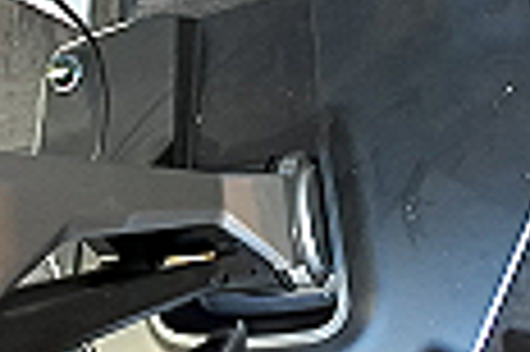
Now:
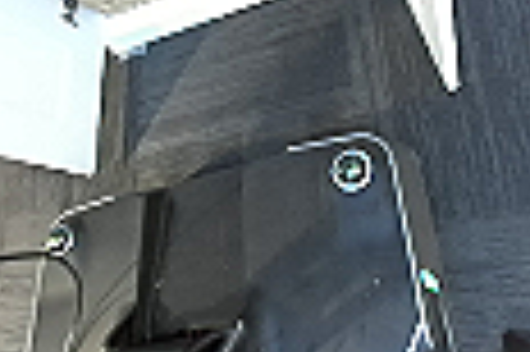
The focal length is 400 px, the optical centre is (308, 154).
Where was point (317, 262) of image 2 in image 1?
[424, 71]
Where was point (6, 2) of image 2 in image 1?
out of view
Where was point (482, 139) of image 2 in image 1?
out of view
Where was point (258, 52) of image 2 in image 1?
out of view
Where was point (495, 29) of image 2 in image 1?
out of view
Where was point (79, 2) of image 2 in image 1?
out of view
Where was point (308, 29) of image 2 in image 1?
out of view
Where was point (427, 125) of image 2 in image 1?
out of view
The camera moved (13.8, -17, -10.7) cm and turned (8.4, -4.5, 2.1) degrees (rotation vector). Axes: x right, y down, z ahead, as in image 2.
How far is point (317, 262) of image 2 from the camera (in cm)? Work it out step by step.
Same point in image 1: (424, 71)
Lens distortion: small
With the camera's turn undone = (424, 71) rotated by (-8.4, 4.5, -2.1) degrees = (454, 125)
Disparity in x = 454 - 317 = 137 px
Pixels from centre = 454 - 308 = 146 px
Depth = (focal length * move right - pixels from centre * move ahead) / disparity = (400 * 13.8 - 146 * (-10.7)) / 137 = (5520 - (-1562.2)) / 137 = 7082.2 / 137 = 51.7 cm
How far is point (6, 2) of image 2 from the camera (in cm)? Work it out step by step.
Same point in image 1: out of view, so can't triangulate
Depth: about 85.2 cm
